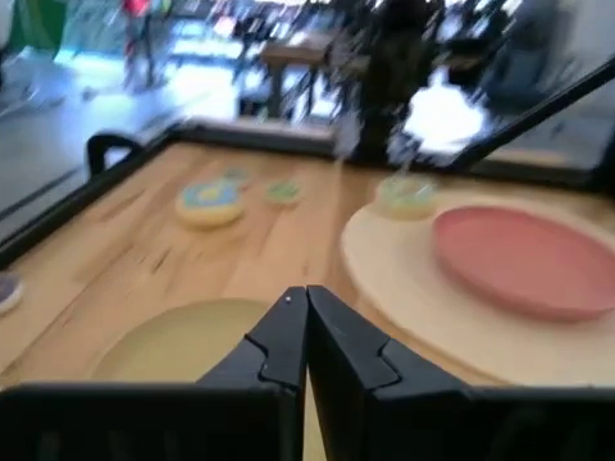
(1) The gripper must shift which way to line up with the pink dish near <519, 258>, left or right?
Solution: right
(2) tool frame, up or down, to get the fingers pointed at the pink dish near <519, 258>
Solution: down
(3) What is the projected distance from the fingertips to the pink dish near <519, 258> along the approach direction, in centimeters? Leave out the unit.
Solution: 32.9
